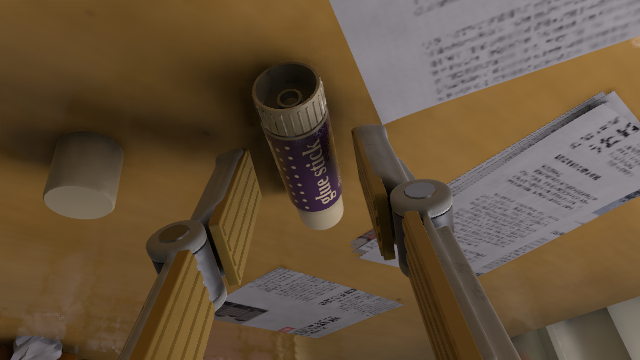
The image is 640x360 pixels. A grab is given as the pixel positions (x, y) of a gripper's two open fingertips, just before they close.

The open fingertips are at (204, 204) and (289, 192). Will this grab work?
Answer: No

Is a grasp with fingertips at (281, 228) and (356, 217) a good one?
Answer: No

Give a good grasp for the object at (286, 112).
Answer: [[252, 157], [360, 137]]

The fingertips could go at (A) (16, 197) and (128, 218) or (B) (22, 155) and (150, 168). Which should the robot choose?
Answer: B

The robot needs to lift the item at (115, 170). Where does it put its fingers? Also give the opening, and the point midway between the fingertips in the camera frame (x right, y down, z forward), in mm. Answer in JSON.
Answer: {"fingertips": [[21, 148], [148, 173]], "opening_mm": 47, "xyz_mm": [-95, -7, 186]}

